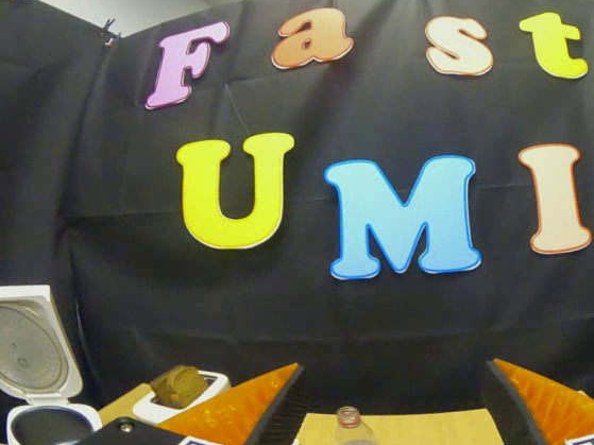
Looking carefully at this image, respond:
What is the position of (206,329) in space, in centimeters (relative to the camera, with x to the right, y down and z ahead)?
(-24.3, 29.8, 81.1)

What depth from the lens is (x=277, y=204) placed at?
78.5 centimetres

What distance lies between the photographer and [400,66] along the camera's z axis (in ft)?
2.449

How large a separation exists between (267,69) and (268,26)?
195mm

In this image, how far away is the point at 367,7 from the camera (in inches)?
31.34

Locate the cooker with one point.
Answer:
[46,430]

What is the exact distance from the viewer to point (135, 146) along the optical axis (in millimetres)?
910

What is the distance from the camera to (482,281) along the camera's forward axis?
63.9cm

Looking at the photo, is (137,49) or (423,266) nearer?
(423,266)

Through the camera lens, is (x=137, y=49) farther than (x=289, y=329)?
Yes

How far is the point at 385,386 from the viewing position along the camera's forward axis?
681 millimetres

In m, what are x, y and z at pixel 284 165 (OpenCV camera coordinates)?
(-0.033, -0.150, 0.794)

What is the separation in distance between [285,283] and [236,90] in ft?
1.878

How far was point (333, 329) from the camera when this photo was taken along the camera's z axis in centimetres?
72.5

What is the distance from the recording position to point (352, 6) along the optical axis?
0.808m

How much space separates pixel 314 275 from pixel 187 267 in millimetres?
330

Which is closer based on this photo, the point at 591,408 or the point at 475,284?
the point at 591,408

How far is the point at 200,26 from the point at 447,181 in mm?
956
